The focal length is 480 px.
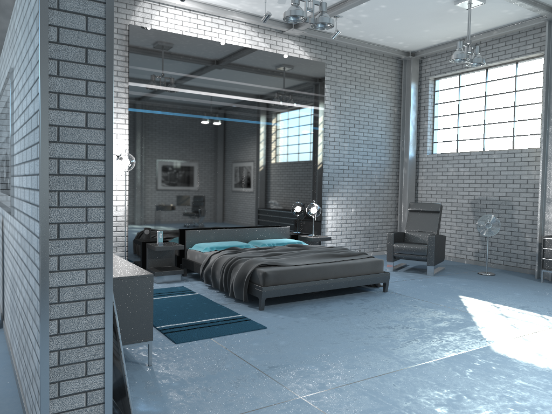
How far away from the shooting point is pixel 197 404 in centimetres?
292

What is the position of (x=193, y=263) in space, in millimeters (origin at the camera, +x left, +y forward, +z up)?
(1147, 6626, -781)

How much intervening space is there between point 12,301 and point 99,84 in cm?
216

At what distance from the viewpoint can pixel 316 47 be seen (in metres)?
8.41

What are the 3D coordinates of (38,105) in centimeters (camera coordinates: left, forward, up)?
(107, 216, 46)

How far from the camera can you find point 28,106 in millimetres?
2495

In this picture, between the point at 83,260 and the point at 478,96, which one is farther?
the point at 478,96

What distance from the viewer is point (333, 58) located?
863cm

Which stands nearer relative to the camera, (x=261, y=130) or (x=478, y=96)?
(x=261, y=130)

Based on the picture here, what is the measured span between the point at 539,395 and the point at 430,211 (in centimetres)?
509

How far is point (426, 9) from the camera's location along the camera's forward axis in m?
7.11

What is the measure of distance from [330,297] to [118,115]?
3.79 m

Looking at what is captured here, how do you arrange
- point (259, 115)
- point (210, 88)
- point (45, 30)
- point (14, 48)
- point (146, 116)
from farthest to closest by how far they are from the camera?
1. point (259, 115)
2. point (210, 88)
3. point (146, 116)
4. point (14, 48)
5. point (45, 30)

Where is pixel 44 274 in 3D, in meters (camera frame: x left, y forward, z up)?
(1.02, 2.10, -0.30)

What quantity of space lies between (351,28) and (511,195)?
12.6 feet

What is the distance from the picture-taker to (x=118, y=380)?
263 centimetres

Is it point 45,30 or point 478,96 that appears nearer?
point 45,30

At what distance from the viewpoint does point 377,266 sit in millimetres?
6043

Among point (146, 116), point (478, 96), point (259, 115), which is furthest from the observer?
point (478, 96)

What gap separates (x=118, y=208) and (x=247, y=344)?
138 inches

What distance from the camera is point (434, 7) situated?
23.0ft

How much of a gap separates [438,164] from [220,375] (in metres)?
7.04

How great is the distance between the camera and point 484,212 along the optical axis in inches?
328
